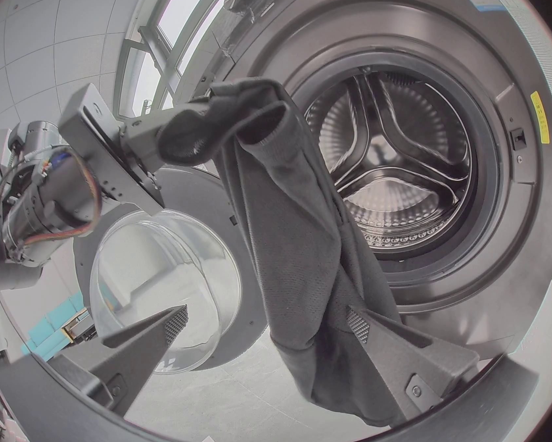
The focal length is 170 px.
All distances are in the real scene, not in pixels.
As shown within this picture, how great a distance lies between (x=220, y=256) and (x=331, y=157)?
1.382 ft

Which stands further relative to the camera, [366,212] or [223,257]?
[366,212]

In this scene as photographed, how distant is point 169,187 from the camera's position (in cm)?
25.4

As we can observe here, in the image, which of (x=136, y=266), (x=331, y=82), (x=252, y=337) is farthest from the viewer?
(x=252, y=337)

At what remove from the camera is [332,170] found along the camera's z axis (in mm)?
507

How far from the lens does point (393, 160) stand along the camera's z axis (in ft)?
1.26

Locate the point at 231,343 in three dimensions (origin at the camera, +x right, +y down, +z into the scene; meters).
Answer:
(-0.088, 0.257, 0.302)

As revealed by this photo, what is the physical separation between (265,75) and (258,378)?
84.6 centimetres

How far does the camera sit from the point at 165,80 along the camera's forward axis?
113.1 centimetres

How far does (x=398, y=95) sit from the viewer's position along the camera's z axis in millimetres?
306

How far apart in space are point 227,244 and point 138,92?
9.462 feet

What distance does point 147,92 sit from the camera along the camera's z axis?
1.49 meters

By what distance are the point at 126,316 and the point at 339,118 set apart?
0.71 m

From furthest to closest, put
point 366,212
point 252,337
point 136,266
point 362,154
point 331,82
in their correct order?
point 366,212 → point 362,154 → point 252,337 → point 136,266 → point 331,82

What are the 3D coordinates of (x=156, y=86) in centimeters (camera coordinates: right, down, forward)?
(-133.3, -155.5, 135.0)

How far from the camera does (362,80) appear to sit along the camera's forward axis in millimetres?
334

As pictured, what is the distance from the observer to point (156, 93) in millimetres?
1396

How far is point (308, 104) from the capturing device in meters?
0.20

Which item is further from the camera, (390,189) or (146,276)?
(390,189)

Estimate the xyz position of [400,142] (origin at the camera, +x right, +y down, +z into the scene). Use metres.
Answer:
(0.311, -0.192, 0.350)

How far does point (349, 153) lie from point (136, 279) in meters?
0.59

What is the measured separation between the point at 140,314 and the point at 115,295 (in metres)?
0.06

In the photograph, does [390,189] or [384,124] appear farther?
[390,189]
